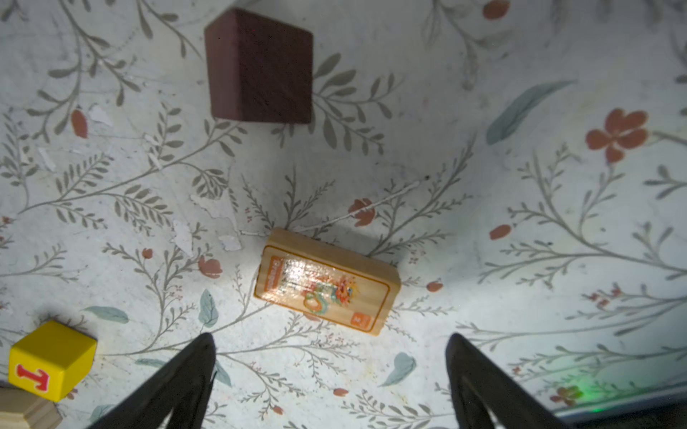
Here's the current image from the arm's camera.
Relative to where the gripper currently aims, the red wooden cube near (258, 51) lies 2.2 centimetres to the left and 9.5 centimetres up.
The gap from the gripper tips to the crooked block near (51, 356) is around 15.6 centimetres.
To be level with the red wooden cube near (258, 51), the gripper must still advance 2.8 centimetres.
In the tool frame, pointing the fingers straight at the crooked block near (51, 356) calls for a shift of 15.0 centimetres to the left and 3.7 centimetres down.
